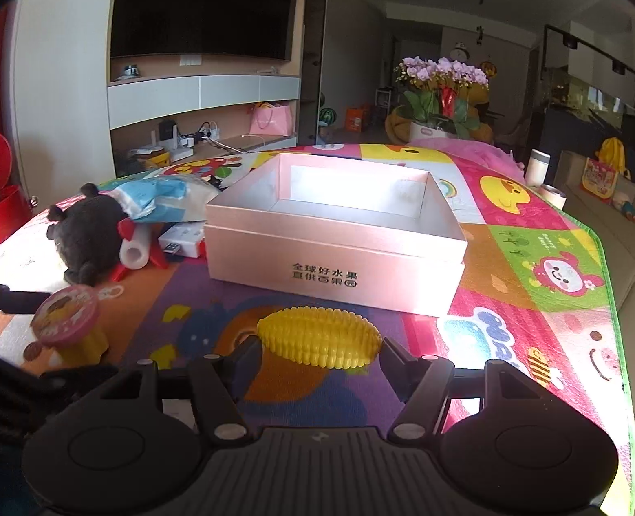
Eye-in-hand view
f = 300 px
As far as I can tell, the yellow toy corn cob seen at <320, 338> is 118 mm from the camera.
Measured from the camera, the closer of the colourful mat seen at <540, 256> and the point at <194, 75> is the colourful mat seen at <540, 256>.
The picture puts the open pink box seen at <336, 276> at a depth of 223 mm.
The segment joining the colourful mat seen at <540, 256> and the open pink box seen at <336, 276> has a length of 355 mm.
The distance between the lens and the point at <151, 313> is 209 mm.
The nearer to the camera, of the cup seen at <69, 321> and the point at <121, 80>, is the cup seen at <69, 321>.
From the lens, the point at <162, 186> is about 260 mm away.
